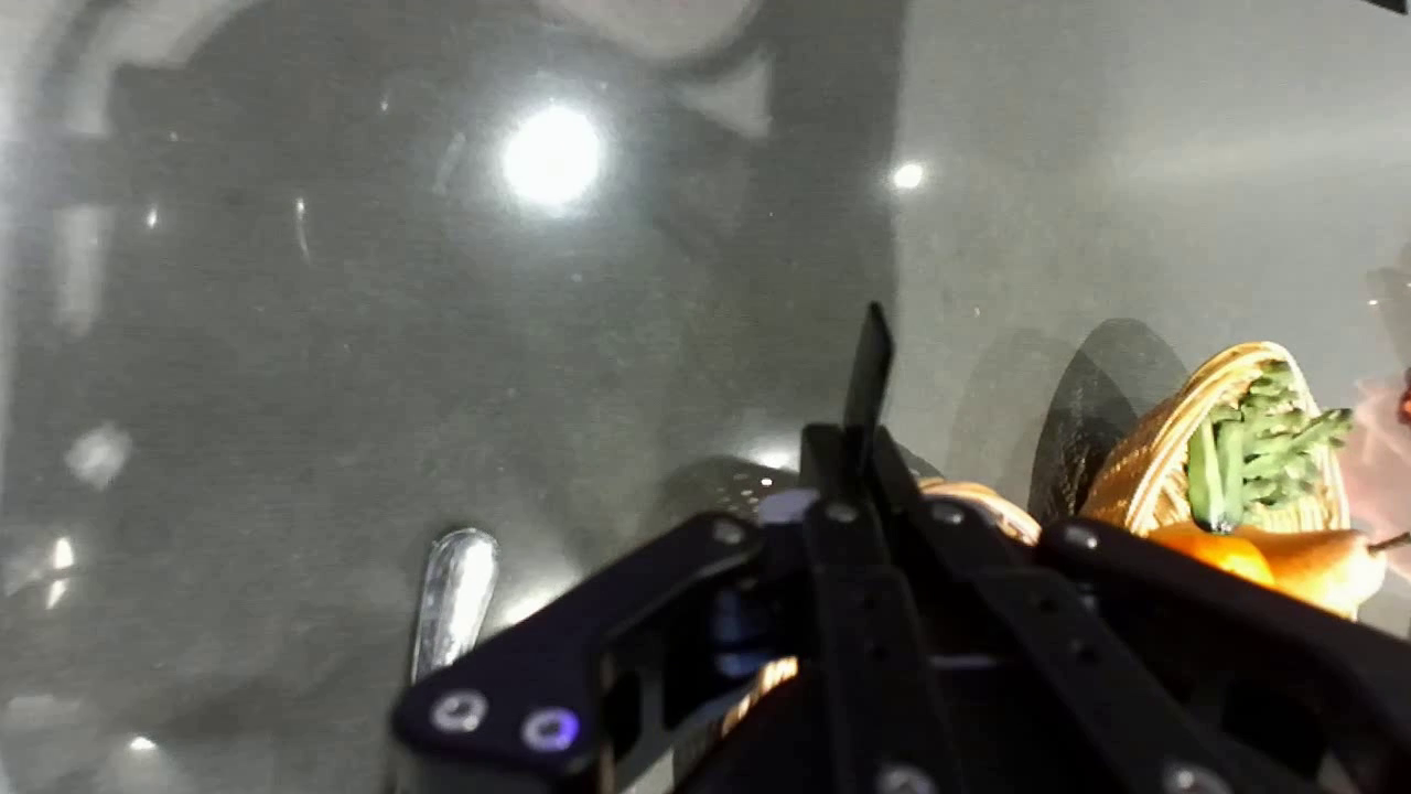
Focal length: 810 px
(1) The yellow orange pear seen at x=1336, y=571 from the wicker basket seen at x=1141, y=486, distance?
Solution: 0.074 metres.
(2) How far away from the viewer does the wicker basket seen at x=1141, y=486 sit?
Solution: 0.313 metres.
